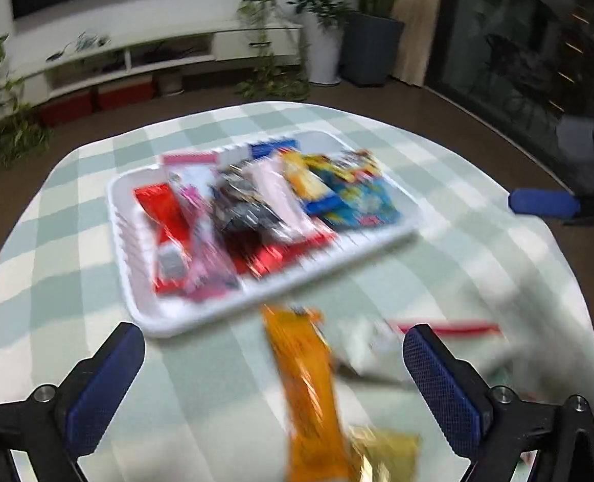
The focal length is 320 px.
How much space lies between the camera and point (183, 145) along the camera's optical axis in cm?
39.6

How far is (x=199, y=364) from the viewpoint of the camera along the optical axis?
0.652ft

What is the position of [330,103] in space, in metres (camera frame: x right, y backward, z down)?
(0.208, -1.742, -0.814)

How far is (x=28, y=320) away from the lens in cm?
18.9

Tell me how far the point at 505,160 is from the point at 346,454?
2.04 metres

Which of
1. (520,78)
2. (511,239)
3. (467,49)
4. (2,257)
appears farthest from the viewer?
(467,49)

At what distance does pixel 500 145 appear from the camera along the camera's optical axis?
1751 mm

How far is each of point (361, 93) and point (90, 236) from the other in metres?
2.04

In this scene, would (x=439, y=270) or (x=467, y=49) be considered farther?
(x=467, y=49)

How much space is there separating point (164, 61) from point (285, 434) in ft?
6.16

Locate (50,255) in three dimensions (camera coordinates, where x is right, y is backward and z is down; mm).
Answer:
(-241, -240, 16)

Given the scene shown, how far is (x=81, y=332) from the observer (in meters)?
0.20

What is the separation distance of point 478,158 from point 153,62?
1933 millimetres

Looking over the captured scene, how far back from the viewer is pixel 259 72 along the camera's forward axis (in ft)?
5.55

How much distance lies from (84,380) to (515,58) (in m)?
2.88

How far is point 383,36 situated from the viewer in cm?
172.5

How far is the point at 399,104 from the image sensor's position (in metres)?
1.90

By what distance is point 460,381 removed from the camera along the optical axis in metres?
0.07

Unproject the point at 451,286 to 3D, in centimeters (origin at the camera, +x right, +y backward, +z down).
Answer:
(14.6, -26.9, 4.2)

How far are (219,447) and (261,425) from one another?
3.1 cm

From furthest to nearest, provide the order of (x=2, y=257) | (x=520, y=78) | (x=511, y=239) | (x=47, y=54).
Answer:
(x=520, y=78) > (x=47, y=54) > (x=511, y=239) > (x=2, y=257)

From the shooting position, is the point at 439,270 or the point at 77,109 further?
the point at 77,109

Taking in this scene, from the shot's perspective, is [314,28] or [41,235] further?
[314,28]
